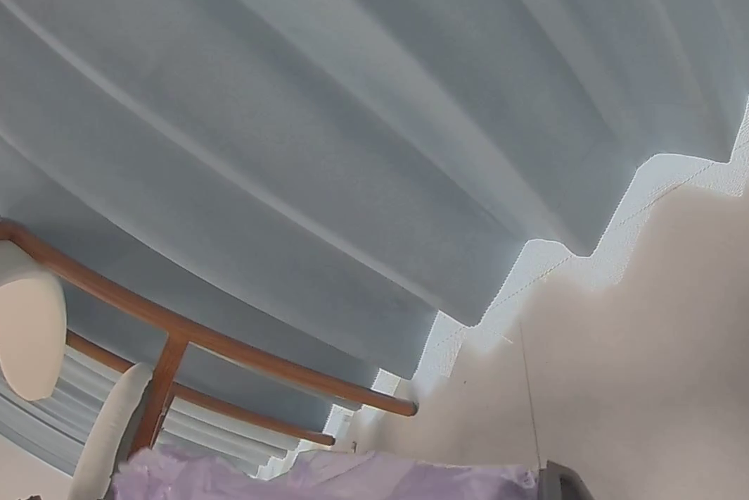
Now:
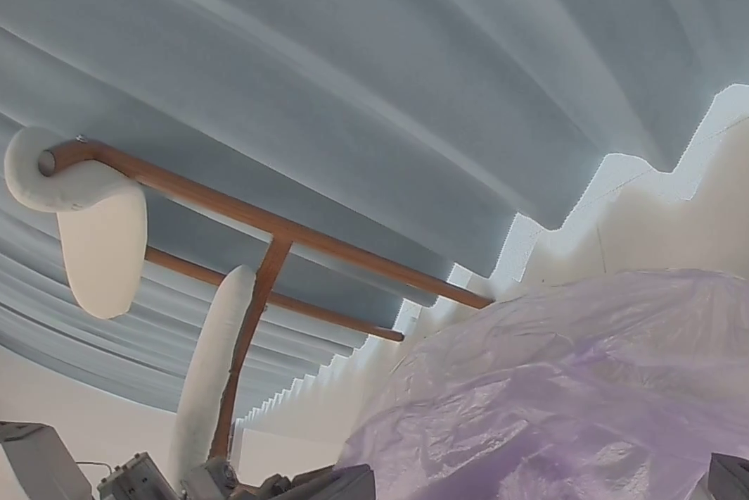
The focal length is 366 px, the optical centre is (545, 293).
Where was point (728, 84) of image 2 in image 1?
[649, 154]
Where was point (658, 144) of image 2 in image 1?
[570, 227]
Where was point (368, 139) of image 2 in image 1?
[271, 233]
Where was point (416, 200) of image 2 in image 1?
[324, 297]
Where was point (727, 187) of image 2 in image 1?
[654, 268]
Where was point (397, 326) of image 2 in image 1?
[327, 430]
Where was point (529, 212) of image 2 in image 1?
[444, 308]
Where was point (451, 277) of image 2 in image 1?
[376, 383]
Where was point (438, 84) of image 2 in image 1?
[326, 175]
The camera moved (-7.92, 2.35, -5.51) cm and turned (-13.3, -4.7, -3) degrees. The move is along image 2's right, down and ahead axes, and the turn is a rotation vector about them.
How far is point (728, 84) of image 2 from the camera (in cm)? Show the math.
Same point in image 1: (649, 154)
Lens distortion: too large to triangulate
Depth by eye ≈ 47.0 cm
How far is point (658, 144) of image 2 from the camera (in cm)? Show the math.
Same point in image 1: (570, 227)
Lens distortion: too large to triangulate
Depth by eye ≈ 46.1 cm
